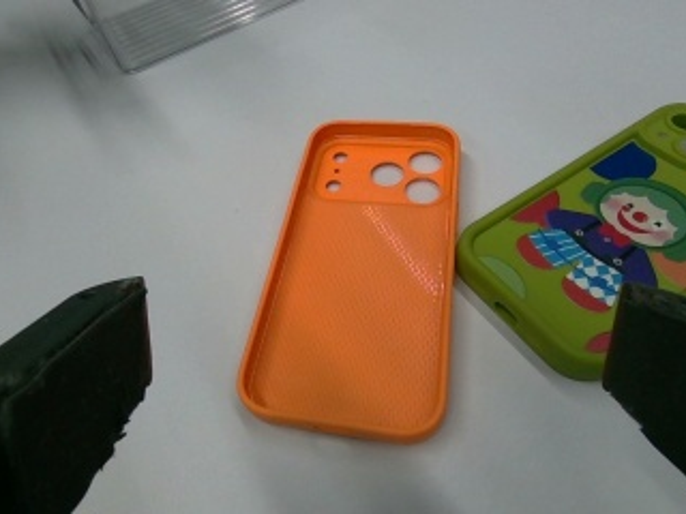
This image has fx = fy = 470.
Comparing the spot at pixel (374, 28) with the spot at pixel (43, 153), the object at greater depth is the spot at pixel (374, 28).
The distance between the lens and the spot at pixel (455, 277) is 20 centimeters.
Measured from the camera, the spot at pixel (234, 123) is 28 centimeters away.
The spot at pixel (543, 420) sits 16 centimeters from the camera.
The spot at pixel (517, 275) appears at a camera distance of 18 centimeters.
